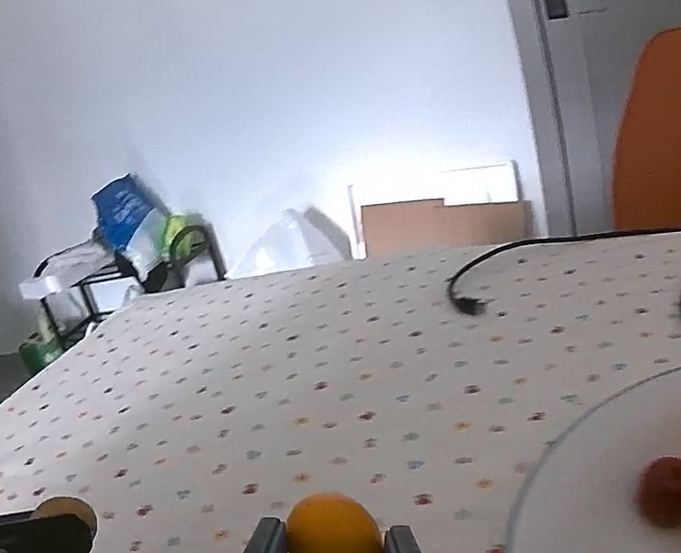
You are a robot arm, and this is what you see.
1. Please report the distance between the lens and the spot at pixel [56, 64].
6.4 ft.
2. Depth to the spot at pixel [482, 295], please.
1.4 ft.
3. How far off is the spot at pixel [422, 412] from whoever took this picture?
1.1 ft.
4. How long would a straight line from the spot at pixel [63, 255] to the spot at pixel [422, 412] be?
6.2 ft.
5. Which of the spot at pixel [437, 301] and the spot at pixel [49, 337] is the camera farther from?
The spot at pixel [49, 337].
